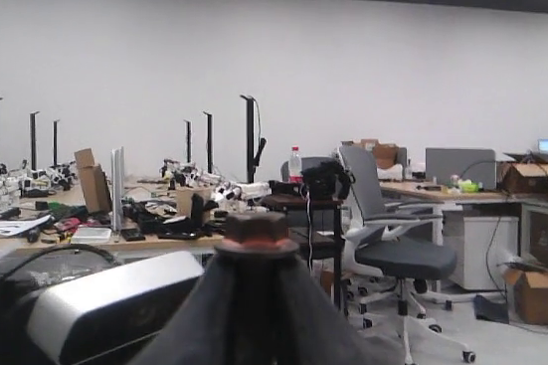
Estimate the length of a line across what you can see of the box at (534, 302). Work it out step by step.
Real size ≈ 32.4 cm
Opposite edges: (533, 323), (537, 272)
Apparent size = √((537 - 533)² + (323 - 272)²) = 51 px
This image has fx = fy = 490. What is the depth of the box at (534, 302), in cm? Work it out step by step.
Depth = focal length · real size / apparent size = 490 · 32.4 / 51 = 311.3 cm
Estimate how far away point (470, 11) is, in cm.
544.6
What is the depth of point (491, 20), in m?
5.483
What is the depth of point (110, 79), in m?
4.674
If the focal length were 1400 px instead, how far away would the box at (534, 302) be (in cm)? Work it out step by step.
Depth = focal length · real size / apparent size = 1400 · 32.4 / 51 = 889.4 cm
